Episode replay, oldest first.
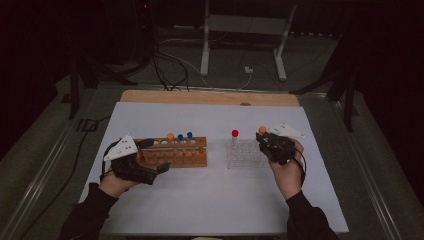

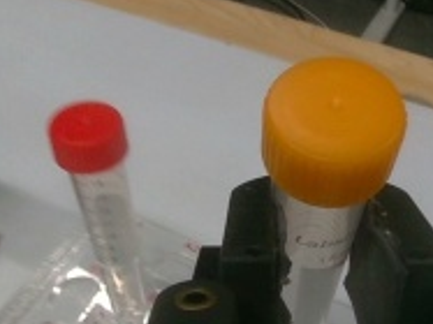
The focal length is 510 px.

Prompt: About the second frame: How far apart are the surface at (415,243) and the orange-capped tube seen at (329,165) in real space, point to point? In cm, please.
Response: 2.5

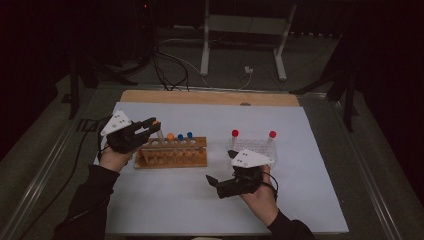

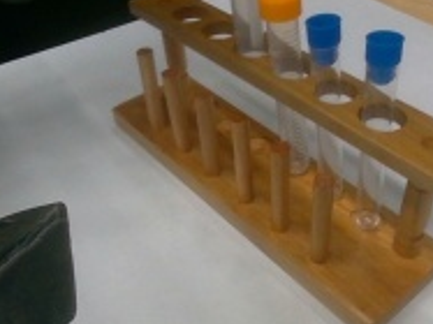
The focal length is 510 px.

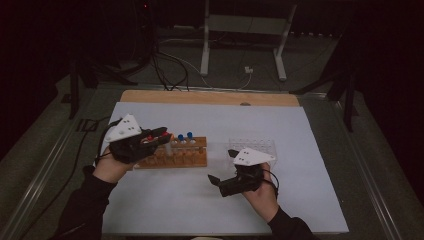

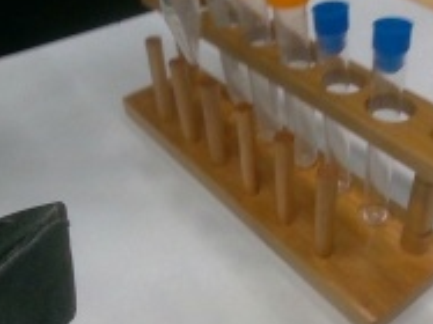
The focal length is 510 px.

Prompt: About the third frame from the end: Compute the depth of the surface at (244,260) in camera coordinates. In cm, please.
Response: 28.0

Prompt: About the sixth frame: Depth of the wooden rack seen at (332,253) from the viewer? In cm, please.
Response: 24.8

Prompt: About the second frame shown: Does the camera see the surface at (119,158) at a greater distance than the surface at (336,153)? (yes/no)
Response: Yes.

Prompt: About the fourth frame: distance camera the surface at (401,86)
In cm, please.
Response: 39.8

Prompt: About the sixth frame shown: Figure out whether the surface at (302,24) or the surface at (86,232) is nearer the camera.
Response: surface at (302,24)

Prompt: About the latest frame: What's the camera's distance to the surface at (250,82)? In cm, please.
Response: 29.3

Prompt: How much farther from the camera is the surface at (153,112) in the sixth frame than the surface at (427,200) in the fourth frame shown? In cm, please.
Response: 13.4

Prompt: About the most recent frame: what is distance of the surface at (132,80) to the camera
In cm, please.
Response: 42.2

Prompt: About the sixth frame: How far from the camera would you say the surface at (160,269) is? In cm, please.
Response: 27.3

